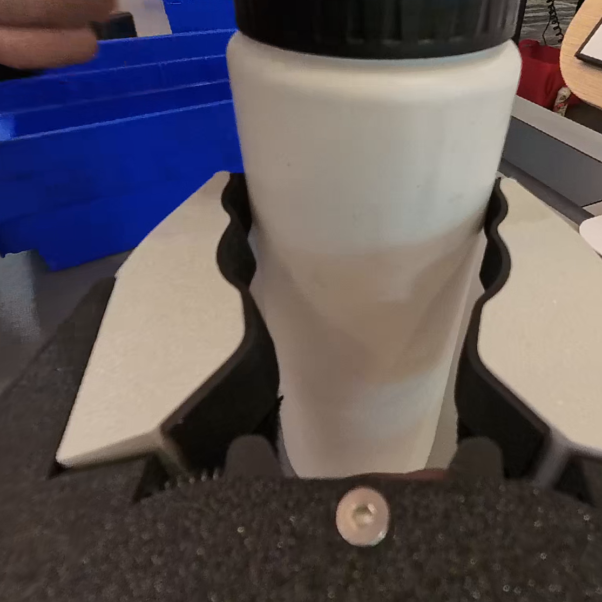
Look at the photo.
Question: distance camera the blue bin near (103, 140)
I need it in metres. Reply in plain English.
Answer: The range from the camera to the blue bin near (103, 140) is 0.268m.

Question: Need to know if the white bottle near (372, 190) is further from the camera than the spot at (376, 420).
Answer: no

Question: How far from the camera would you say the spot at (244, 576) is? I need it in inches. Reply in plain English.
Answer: The spot at (244, 576) sits 2.1in from the camera.

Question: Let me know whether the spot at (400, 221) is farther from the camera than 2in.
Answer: yes

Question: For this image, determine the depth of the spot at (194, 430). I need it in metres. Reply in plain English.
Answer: The depth of the spot at (194, 430) is 0.071m.

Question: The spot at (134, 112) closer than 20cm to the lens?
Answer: no

